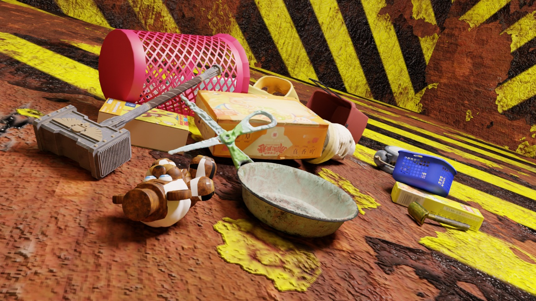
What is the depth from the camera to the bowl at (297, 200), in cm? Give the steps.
Edge pixels: (237, 174), (357, 214)
Real size across the line of sight ≈ 16.0 cm
Size in the image = √((357 - 237)² + (214 - 174)²) = 126 px
Focal length ≈ 380 px
Depth = focal length · real size / size in the image = 380 · 16.0 / 126 = 48.3 cm
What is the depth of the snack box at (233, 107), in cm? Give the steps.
Edge pixels: (194, 121), (327, 132)
Real size across the line of sight ≈ 23.2 cm
Size in the image = √((327 - 194)² + (132 - 121)²) = 133 px
Depth = focal length · real size / size in the image = 380 · 23.2 / 133 = 66.3 cm
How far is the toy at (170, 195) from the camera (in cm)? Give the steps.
Edge pixels: (127, 217), (212, 158)
Real size across the line of sight ≈ 10.2 cm
Size in the image = √((212 - 127)² + (217 - 158)²) = 103 px
Depth = focal length · real size / size in the image = 380 · 10.2 / 103 = 37.6 cm
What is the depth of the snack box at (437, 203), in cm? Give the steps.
Edge pixels: (391, 190), (482, 222)
Real size across the line of sight ≈ 16.7 cm
Size in the image = √((482 - 391)² + (222 - 190)²) = 96 px
Depth = focal length · real size / size in the image = 380 · 16.7 / 96 = 66.1 cm
